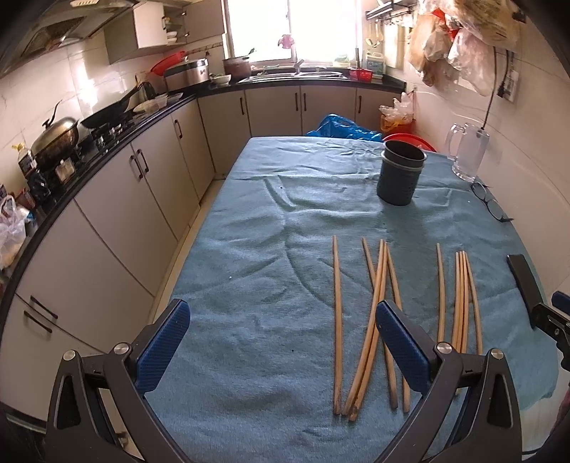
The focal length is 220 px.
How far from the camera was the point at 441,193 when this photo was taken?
1.270 feet

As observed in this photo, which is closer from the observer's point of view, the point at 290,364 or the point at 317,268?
the point at 290,364

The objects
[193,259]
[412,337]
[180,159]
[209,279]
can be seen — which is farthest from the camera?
[180,159]

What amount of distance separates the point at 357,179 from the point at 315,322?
309 mm

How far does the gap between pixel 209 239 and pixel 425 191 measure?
43.8cm

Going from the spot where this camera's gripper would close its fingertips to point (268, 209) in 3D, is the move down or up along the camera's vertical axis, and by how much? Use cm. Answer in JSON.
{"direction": "up", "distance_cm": 8.3}

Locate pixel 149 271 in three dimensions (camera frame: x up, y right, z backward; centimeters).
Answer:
(-17.5, -68.7, -96.2)

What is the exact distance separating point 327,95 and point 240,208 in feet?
4.092

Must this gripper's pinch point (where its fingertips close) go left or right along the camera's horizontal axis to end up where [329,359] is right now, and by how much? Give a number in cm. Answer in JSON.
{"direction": "right", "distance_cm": 4.9}

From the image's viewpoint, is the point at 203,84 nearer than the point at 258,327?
No

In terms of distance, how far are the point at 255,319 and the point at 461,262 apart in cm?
32.7

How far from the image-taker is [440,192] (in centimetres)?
38.9

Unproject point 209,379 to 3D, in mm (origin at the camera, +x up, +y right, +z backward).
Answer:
(-153, -80, -190)

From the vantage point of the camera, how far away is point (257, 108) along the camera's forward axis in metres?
1.302

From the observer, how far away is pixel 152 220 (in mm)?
980

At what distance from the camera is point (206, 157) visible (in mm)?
1552

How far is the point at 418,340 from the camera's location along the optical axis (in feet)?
0.226

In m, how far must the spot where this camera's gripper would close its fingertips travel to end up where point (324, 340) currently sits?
0.127

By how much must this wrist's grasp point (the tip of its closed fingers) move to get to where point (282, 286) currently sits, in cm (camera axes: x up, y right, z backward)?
(-2.6, -0.1, -14.1)

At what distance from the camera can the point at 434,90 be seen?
2.356ft

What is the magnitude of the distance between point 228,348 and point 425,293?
260mm

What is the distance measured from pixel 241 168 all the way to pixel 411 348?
0.472m

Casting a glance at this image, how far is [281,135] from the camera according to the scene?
1446mm

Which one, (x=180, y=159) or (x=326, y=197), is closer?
(x=326, y=197)

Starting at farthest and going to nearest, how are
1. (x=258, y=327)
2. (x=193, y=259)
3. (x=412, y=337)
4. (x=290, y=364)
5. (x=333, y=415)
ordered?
(x=193, y=259) > (x=258, y=327) > (x=290, y=364) > (x=333, y=415) > (x=412, y=337)

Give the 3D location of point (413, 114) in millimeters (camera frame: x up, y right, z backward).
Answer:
(737, 780, -992)

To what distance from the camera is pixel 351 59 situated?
133.4 centimetres
